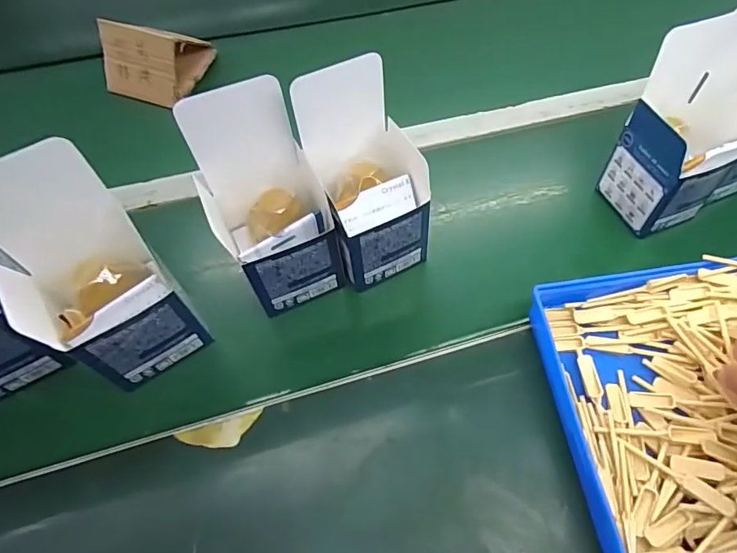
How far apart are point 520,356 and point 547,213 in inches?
7.65

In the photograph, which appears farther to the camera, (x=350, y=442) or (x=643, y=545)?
(x=350, y=442)

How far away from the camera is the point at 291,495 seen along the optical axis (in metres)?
0.378

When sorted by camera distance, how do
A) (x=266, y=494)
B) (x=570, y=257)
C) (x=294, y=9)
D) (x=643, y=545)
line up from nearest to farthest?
1. (x=643, y=545)
2. (x=266, y=494)
3. (x=570, y=257)
4. (x=294, y=9)

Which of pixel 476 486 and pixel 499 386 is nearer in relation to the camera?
pixel 476 486

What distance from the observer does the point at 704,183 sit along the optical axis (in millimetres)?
425

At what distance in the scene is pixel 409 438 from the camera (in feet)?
1.275

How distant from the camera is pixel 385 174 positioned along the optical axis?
449 mm

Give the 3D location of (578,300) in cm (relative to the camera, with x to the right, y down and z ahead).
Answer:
(19.6, 2.3, 41.9)

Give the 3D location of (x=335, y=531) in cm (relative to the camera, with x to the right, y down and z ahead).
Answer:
(-2.4, 19.6, 36.3)

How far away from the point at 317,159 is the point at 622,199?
323mm

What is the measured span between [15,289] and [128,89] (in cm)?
38.7

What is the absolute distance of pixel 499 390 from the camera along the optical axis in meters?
0.397

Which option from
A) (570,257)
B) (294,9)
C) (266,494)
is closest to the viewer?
(266,494)

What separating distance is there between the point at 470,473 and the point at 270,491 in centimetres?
15.9

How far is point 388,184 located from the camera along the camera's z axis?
0.422 m

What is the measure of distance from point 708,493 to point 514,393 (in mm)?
153

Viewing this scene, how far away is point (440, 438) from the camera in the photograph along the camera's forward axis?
1.260 feet

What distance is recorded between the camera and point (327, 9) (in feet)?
2.517

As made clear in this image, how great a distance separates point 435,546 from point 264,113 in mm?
356

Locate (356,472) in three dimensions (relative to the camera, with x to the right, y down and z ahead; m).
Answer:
(-0.009, 0.160, 0.384)

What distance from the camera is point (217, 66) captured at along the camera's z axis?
0.688 metres
